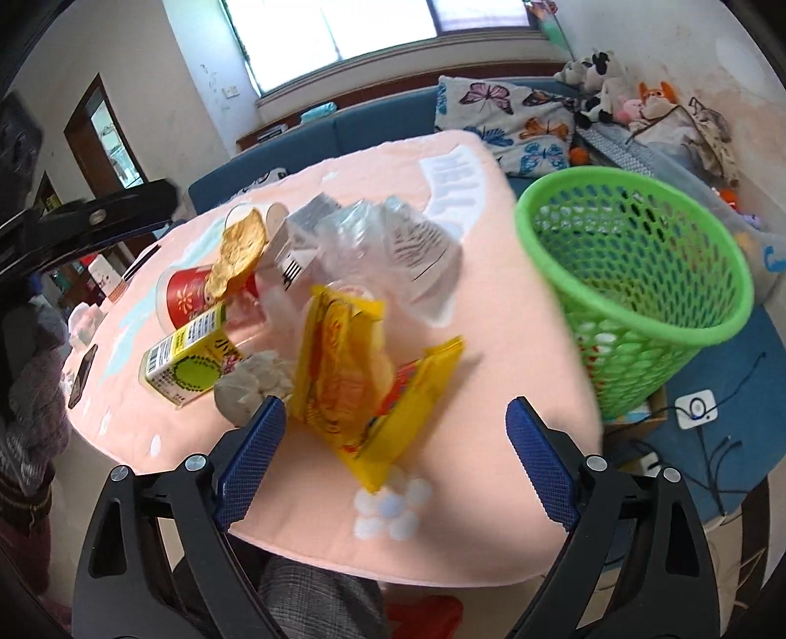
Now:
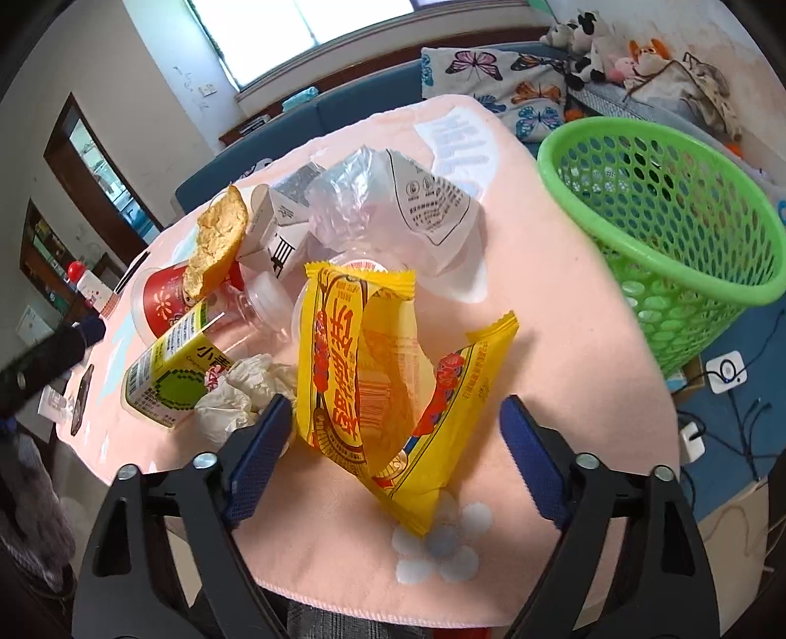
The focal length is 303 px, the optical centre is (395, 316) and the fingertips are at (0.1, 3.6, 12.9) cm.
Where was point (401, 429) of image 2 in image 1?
[366, 410]
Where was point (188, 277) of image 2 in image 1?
[212, 281]
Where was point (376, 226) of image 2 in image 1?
[367, 262]
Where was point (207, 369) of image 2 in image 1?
[222, 358]
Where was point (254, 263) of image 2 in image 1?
[268, 276]
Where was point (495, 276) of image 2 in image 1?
[460, 307]
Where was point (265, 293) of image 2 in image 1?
[275, 302]
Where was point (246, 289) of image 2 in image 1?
[260, 297]
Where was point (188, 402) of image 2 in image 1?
[199, 384]
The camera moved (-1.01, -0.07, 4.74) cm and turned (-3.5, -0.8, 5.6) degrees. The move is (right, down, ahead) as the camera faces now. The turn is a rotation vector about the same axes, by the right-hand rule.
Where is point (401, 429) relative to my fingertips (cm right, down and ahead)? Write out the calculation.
In image 1: (366, 410)
Lens distortion: small
Corrected for the turn = (366, 410) rotated by (3.5, 0.8, -5.6) degrees = (379, 392)
Disparity in y = 392 - 429 = -37 px
Pixels from centre = 392 - 316 = 76 px
Depth = (focal length * move down - pixels from centre * move ahead) / disparity = (303 * (-0.07) - 76 * 4.74) / (-37) = (-21.21 - 360.24) / (-37) = -381.45 / (-37) = 10.3 cm
Right of the camera ~ 0.2 cm
Down from the camera ~ 4.0 cm
From the fingertips = (right, down, depth) - fingertips = (0.2, 4.0, 10.3) - (0.1, 3.6, 12.9) = (0.1, 0.4, -2.6) cm
Between the fingers? maybe
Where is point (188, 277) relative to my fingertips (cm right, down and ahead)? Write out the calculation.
In image 1: (212, 281)
Lens distortion: too large to triangulate
Depth ~ 18.1 cm
Right of the camera ~ -15.0 cm
Down from the camera ~ -2.8 cm
From the fingertips = (right, down, depth) - fingertips = (-15.0, -2.8, 18.1) - (0.1, 3.6, 12.9) = (-15.1, -6.4, 5.2) cm
Between the fingers? no
